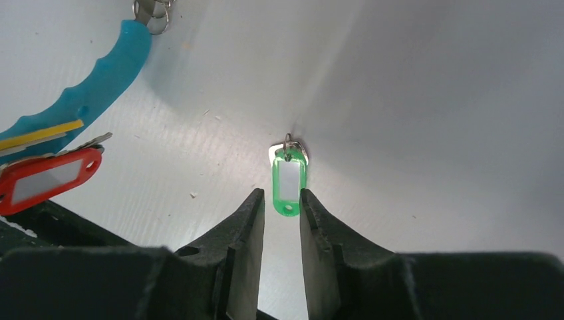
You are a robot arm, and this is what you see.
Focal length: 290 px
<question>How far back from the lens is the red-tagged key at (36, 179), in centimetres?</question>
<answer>11.3 centimetres or so.</answer>
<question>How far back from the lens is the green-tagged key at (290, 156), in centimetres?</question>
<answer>18.2 centimetres or so.</answer>
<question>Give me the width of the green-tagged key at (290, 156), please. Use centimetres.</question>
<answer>It's about 2.2 centimetres across.</answer>
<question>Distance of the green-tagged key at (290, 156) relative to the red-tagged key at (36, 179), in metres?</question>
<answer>They're about 0.124 metres apart.</answer>
